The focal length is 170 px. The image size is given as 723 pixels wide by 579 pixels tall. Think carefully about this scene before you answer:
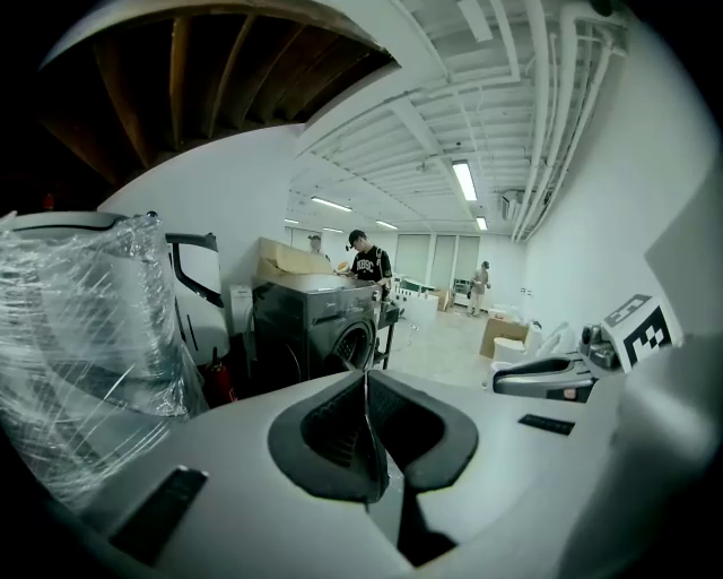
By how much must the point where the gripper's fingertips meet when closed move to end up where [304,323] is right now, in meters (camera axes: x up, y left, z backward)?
(-0.080, 0.225, -0.496)

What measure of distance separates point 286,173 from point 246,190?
0.52 m

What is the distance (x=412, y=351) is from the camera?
2.45 meters

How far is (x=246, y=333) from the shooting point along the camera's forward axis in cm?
88.3

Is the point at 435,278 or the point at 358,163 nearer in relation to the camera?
the point at 358,163

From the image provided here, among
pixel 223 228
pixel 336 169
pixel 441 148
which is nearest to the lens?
pixel 223 228

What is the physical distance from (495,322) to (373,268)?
2.15m

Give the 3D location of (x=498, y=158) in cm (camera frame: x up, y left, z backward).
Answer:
(172.5, -180.9, -158.2)

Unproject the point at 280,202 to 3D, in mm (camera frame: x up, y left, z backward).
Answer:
(915, 885, -1621)

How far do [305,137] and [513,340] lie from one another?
3.79 metres

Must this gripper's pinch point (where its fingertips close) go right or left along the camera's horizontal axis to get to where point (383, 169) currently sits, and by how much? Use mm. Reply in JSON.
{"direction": "right", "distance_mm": 340}

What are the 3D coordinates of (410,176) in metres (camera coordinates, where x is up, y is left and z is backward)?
(2.023, -0.865, -2.727)

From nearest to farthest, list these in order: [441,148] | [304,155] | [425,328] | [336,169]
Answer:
1. [441,148]
2. [304,155]
3. [336,169]
4. [425,328]

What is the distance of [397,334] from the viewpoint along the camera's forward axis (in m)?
3.07

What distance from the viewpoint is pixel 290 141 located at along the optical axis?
1455 mm

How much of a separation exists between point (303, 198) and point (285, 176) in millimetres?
2897

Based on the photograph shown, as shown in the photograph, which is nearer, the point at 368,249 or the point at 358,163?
the point at 368,249

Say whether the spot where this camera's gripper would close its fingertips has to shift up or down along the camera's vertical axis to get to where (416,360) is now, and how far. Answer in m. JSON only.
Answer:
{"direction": "down", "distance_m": 0.951}

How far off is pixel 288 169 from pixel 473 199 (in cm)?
280.3

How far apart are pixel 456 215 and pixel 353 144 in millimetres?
3428

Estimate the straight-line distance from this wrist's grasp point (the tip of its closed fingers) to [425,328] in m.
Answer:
3.68

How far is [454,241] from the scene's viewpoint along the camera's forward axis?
16.413 feet

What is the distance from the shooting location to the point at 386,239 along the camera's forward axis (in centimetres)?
544.4

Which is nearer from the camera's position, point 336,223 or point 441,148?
point 441,148

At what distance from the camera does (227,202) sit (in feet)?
3.79

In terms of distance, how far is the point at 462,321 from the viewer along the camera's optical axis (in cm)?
401.2

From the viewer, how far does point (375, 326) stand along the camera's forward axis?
1.05 m
